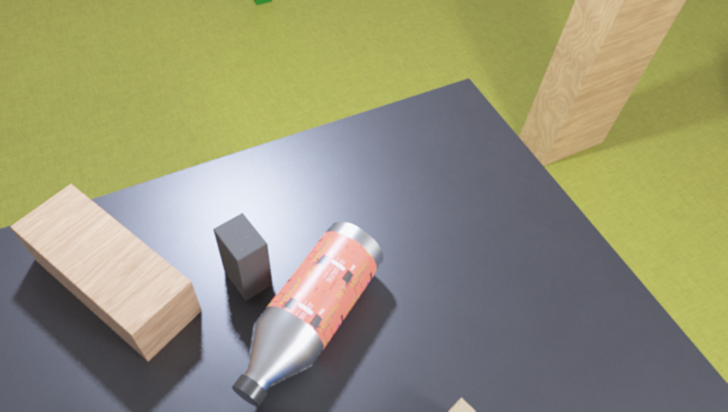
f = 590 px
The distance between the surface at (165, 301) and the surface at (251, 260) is 87 mm.
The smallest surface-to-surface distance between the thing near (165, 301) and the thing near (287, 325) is 68 mm.
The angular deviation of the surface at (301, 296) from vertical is 84 deg.
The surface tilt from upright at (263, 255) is 0 deg.
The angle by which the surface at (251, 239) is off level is 0 deg.
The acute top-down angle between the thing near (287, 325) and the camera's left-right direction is 59 deg.
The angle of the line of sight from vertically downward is 36 deg.
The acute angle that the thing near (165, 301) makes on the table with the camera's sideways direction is 38 deg.
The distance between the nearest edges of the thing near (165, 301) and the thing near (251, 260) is 42 mm.
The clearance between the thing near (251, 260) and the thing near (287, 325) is 24 mm.
